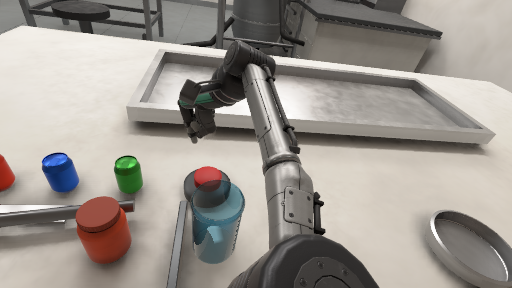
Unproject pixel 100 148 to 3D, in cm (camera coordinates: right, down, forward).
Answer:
(-43.0, 1.2, 69.9)

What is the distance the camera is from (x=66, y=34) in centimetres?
130.9

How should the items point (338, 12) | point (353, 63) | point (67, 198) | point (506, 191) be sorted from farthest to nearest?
point (353, 63) → point (338, 12) → point (506, 191) → point (67, 198)

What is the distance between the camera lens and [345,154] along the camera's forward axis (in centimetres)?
85.5

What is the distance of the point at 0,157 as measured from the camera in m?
0.53

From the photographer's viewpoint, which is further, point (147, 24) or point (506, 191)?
point (147, 24)

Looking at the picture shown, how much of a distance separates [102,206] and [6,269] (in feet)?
0.65

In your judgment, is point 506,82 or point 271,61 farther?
point 506,82

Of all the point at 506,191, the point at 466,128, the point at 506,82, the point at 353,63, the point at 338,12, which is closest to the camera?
the point at 506,191

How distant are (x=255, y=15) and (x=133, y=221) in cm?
312.0

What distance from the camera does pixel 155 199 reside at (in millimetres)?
595

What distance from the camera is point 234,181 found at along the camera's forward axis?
26.73 inches

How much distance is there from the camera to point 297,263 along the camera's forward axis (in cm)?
15.1

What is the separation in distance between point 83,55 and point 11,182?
80.3cm

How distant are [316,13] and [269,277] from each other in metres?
2.89

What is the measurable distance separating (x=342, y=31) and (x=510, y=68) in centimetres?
151.4

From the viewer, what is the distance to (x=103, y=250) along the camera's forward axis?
438 millimetres

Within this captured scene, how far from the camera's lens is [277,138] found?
0.884 ft

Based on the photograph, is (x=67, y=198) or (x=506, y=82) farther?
(x=506, y=82)

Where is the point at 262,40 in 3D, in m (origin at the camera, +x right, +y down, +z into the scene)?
(0.085, -1.359, 3.315)

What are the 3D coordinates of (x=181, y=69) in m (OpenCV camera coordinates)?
(-0.333, -0.333, 1.129)

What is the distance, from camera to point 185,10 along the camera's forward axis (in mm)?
5508

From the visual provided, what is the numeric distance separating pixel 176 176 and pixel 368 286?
57.3 centimetres
